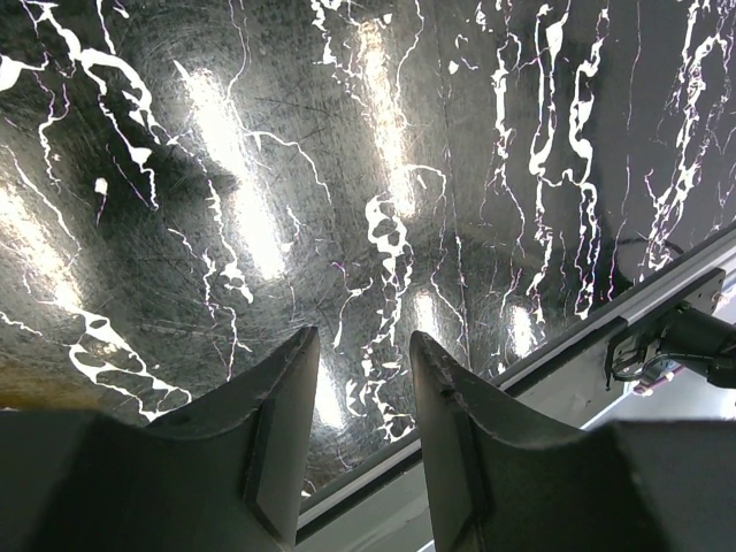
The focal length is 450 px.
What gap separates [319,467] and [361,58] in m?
0.270

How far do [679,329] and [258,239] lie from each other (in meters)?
0.477

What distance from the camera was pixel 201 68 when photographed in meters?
0.189

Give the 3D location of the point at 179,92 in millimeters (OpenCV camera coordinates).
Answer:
(-81, -80, 189)

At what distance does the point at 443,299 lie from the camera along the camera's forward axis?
32.1 cm

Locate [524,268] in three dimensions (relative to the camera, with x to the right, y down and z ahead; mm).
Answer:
(122, -9, 352)

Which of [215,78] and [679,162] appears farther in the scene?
[679,162]

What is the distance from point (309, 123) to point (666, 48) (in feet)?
0.952

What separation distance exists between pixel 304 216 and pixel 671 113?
1.076 feet

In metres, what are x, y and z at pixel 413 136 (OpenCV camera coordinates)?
(0.025, -0.082, 0.254)

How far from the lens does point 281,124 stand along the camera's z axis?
0.216 m

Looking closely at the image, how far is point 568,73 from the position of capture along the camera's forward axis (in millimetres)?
293

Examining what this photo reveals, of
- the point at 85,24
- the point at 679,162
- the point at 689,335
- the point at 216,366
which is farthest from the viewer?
the point at 689,335

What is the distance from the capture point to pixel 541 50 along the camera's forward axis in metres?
0.274

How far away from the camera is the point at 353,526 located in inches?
14.73

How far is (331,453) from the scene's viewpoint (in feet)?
1.074

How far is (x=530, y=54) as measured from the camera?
0.272 m

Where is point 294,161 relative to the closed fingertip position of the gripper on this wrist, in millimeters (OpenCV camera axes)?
(-36, -79, 77)

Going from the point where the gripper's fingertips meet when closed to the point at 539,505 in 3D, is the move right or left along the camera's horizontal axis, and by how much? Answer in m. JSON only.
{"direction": "right", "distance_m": 0.020}

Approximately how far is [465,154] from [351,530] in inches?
12.39

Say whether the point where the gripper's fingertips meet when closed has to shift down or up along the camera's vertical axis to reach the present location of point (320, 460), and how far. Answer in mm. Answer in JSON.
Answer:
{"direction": "down", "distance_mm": 111}

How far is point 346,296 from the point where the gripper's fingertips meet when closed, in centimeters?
12.8

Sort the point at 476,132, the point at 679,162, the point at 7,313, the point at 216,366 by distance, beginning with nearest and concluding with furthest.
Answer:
the point at 7,313 < the point at 216,366 < the point at 476,132 < the point at 679,162

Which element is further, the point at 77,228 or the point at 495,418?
the point at 77,228

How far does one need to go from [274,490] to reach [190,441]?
0.147 ft

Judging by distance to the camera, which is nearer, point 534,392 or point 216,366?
point 216,366

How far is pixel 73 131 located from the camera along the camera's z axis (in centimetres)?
17.6
